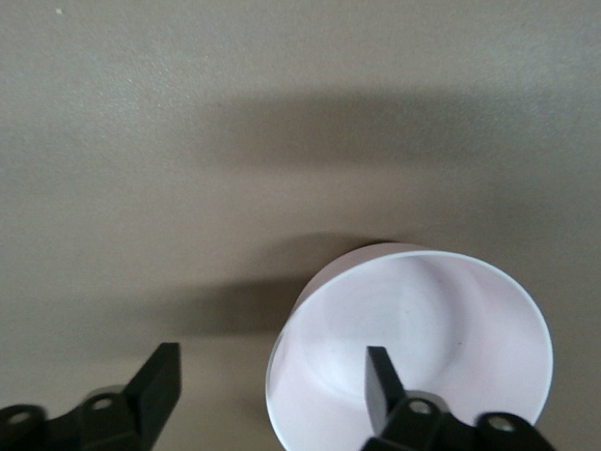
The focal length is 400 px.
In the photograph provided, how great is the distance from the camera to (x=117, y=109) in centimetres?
16.7

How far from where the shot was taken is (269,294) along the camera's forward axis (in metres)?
0.19

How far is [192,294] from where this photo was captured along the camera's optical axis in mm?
188

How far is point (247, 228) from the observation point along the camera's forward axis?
0.18m

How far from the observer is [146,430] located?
4.89 inches

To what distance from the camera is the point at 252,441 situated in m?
0.21

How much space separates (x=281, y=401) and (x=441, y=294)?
8.8 centimetres

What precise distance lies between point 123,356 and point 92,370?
0.056 ft

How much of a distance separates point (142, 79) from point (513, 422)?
0.17m

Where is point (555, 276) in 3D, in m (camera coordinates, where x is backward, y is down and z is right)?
(-0.194, 0.025, 0.123)

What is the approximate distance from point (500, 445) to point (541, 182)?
0.422ft

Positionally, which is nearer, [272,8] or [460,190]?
[272,8]

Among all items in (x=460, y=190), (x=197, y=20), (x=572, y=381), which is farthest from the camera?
(x=572, y=381)

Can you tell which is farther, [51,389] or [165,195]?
[51,389]

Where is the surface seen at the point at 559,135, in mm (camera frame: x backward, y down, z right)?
(-178, -40, 115)

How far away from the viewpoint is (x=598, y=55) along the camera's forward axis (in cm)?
17.0

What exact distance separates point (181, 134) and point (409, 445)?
14.1 centimetres

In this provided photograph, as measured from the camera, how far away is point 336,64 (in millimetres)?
167

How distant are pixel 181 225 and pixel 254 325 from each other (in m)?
0.06

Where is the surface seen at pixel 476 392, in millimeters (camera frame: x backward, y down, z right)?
(-184, 77, 81)

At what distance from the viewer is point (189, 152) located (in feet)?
0.57

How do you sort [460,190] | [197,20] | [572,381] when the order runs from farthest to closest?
[572,381], [460,190], [197,20]

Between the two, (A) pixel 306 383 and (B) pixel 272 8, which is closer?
(B) pixel 272 8
